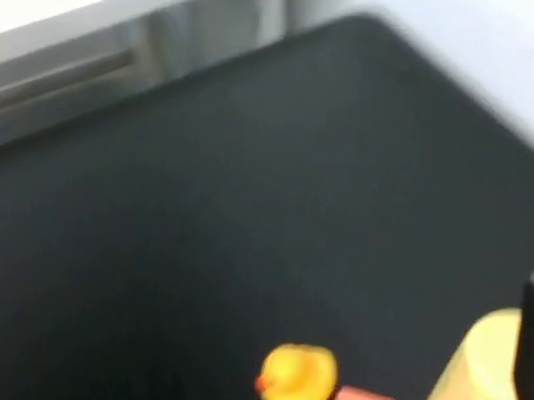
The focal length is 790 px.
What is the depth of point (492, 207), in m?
0.638
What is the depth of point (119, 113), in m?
0.742
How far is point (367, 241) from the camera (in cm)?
62.1
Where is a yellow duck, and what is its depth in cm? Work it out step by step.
Pixel: (296, 382)
Edges: (257, 379), (336, 379)
Span in the image = 336 − 257 = 79 px
True span ≈ 5.2 cm
Depth = focal length × true span ÷ span in the image = 790 × 5.2 ÷ 79 = 52.0 cm
